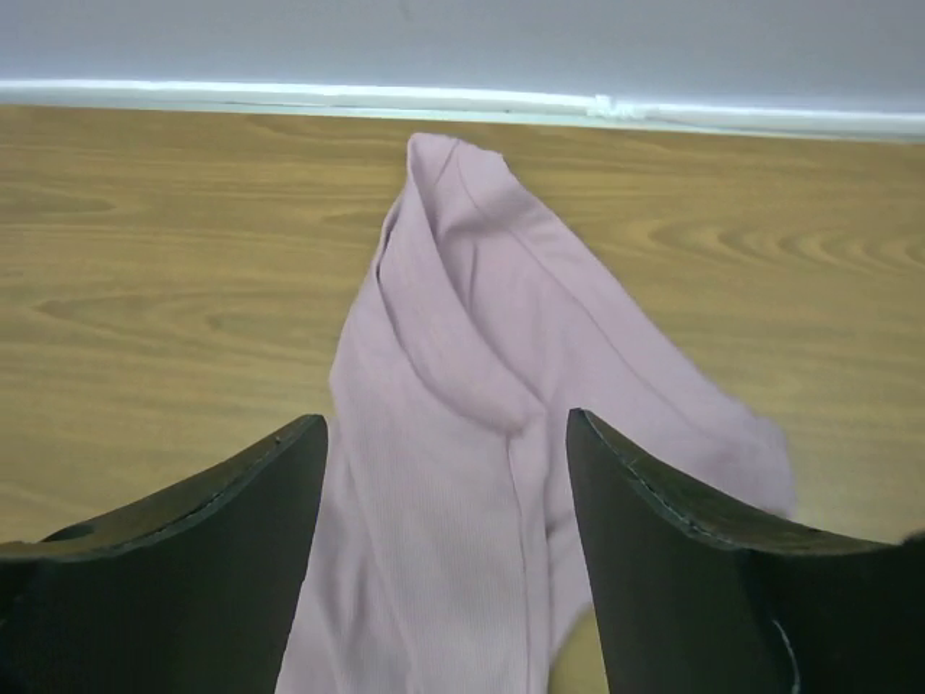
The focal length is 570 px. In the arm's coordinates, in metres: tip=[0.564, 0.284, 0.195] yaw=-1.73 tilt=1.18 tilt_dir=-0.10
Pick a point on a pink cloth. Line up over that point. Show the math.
Pink cloth: pixel (489, 326)
Spot straight below the gripper: (503, 476)
Offset right in the picture ≈ -0.004 m
Offset up in the picture ≈ 0.079 m
Picture right, in the arm's axes = (cos(yaw), sin(yaw)) = (cos(-1.73), sin(-1.73)) = (-0.159, -0.987)
Picture up, in the arm's axes = (-sin(yaw), cos(yaw)) = (0.987, -0.159)
Move = offset right · picture right + offset up · picture up = -0.004 · (-0.159, -0.987) + 0.079 · (0.987, -0.159) = (0.079, -0.009) m
Target = tip + move = (0.564, 0.284) + (0.079, -0.009) = (0.643, 0.275) m
Length of the move = √(0.079² + (-0.009)²) = 0.080 m
Lined up before moving (within 0.02 m)? 0.080 ≥ 0.02, so no
